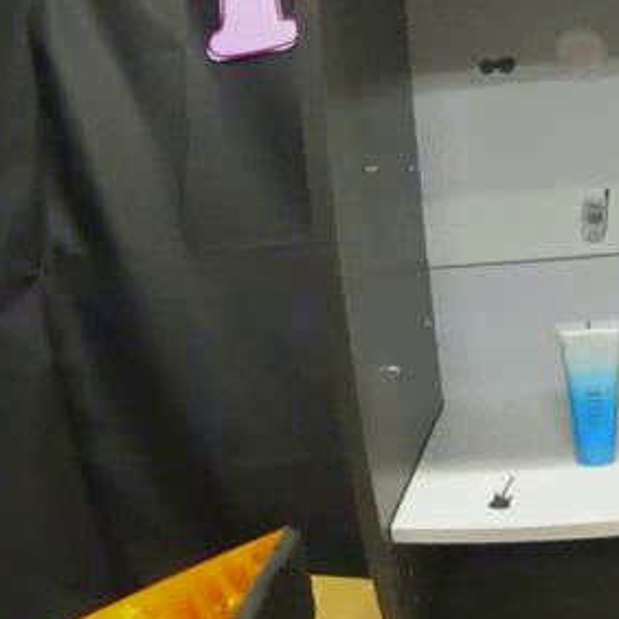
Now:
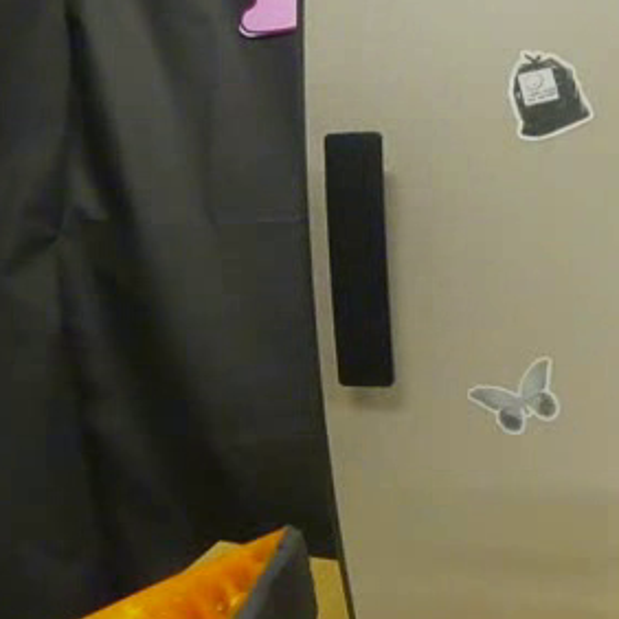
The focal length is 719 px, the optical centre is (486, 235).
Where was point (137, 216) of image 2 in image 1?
[119, 247]
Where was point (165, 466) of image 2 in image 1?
[168, 495]
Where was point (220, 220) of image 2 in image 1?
[204, 248]
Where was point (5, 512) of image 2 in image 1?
[11, 556]
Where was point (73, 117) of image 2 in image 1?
[45, 149]
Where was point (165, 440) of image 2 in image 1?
[165, 472]
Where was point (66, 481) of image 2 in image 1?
[69, 520]
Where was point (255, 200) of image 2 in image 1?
[238, 226]
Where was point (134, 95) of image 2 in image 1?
[107, 124]
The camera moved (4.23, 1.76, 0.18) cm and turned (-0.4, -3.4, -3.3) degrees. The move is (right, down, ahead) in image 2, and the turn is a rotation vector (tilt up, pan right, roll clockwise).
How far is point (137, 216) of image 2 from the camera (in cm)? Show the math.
Match in image 1: (119, 247)
Lens distortion: too large to triangulate
Depth by eye: about 102.5 cm
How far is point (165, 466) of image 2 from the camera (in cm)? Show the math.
Match in image 1: (168, 495)
Lens distortion: too large to triangulate
Depth by eye: about 101.6 cm
